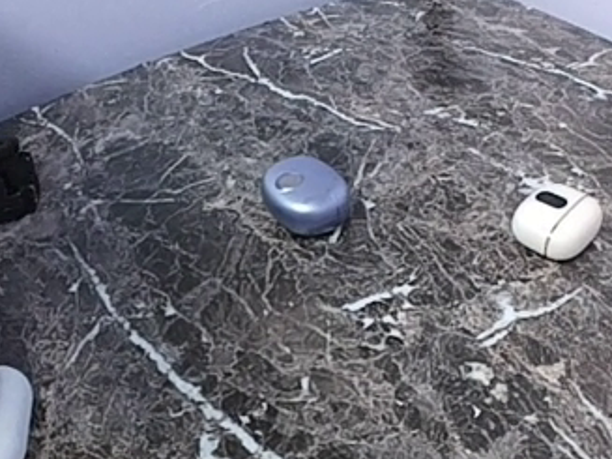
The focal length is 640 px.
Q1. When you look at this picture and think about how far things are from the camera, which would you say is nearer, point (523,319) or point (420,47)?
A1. Point (523,319).

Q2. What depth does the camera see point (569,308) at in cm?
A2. 31.4 centimetres.

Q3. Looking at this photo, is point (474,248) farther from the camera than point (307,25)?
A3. No.

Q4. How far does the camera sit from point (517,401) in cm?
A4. 27.4 centimetres.

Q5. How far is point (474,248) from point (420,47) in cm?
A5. 28.8 centimetres.

